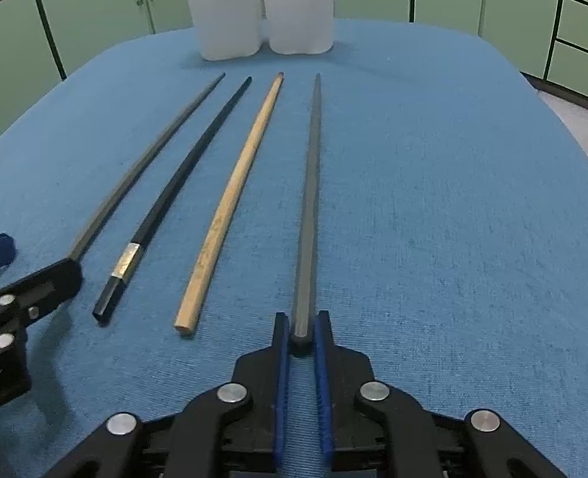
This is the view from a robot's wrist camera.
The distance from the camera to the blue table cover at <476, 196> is 170 millimeters.
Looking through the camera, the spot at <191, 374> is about 119 millimeters away.
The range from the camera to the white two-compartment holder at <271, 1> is 290 millimeters.
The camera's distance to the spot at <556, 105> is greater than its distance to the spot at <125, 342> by 1129 millimeters.
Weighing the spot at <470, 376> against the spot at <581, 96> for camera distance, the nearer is the spot at <470, 376>.
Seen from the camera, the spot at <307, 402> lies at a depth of 109 millimeters.
